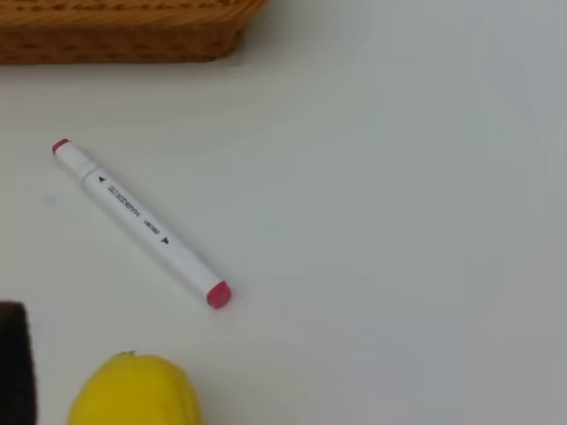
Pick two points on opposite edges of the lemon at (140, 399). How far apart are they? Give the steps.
Real size ~ 5.1 cm
Opposite edges: (75, 399), (197, 399)
Size in pixels = 197 - 75 = 122 px
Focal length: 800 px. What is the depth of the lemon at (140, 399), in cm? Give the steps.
Depth = focal length * real size / size in pixels = 800 * 5.1 / 122 = 33.4 cm
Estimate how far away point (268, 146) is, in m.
0.489
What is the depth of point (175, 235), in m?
0.450
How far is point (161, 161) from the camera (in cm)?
48.6
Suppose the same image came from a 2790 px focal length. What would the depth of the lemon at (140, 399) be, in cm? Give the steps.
Depth = focal length * real size / size in pixels = 2790 * 5.1 / 122 = 116.6 cm
